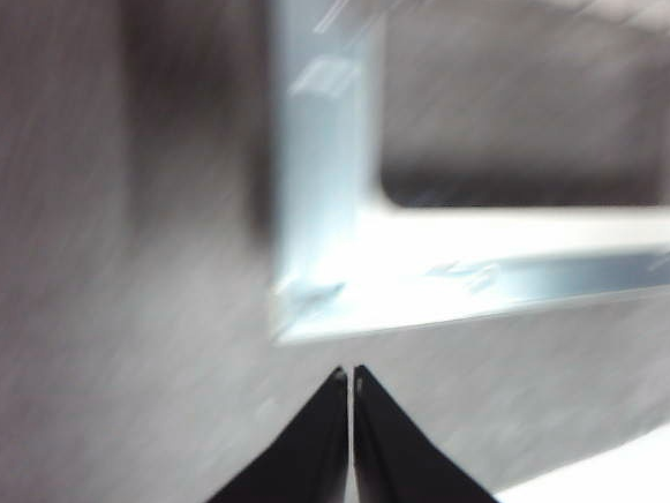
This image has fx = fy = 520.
camera to the surface at (494,391) distance pls
I need it in cm. Round it. Format: JSON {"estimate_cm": 28}
Does the surface at (415,242) lie farther from the camera than the surface at (536,398)? Format: JSON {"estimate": false}
How far is the surface at (70,404) from where the picture was taken (cm)? Round it. Format: JSON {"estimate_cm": 18}
